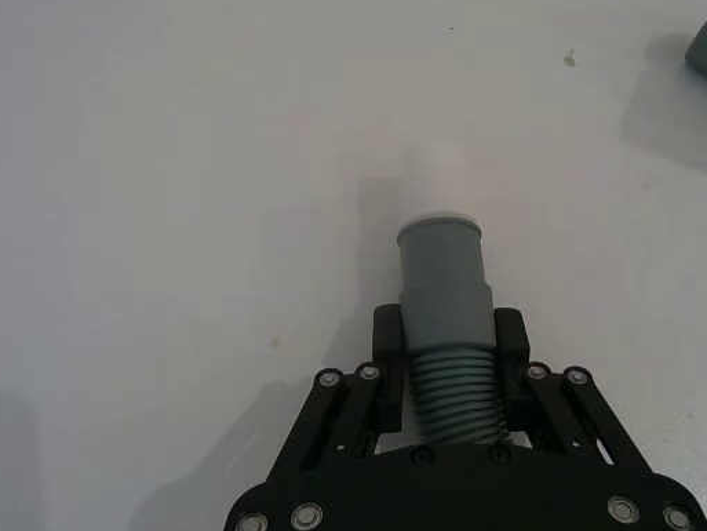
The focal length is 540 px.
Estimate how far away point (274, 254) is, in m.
0.17
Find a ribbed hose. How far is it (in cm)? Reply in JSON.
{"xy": [456, 400], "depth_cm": 13.2}
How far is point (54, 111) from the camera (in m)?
0.18
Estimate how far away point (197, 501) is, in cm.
14.1
